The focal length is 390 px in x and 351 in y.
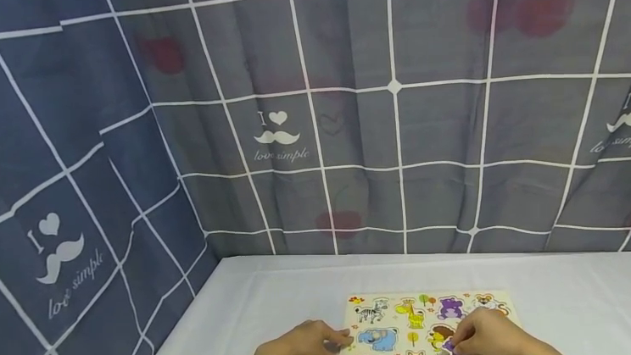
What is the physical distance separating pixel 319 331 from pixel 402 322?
0.166 meters

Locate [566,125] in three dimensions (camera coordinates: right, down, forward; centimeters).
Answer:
(41.4, -9.7, 62.3)

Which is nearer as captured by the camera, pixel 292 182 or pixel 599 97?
pixel 599 97

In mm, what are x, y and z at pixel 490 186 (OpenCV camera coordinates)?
(329, 18, 713)

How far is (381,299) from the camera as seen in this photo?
711 mm

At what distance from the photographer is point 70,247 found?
0.493 metres

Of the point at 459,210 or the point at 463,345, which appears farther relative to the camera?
the point at 459,210

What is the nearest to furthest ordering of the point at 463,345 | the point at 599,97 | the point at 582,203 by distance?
the point at 463,345 < the point at 599,97 < the point at 582,203

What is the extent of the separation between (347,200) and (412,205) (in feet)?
0.435

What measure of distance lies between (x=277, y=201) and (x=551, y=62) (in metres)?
0.566

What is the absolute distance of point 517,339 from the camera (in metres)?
0.445

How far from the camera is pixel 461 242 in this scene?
0.801 meters

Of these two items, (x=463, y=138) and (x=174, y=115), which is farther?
(x=174, y=115)

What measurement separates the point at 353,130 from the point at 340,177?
4.56 inches

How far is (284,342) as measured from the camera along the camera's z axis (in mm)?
524

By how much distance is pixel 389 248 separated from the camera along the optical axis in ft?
2.770

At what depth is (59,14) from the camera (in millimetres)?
565

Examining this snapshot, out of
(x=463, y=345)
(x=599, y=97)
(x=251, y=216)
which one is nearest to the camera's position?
(x=463, y=345)

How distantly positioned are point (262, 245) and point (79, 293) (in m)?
0.452

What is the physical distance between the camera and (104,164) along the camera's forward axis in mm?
619

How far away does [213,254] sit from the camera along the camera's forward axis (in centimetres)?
92.6

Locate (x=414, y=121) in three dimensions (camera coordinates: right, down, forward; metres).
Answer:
(0.175, -0.108, 0.690)

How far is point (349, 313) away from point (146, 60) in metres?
0.616
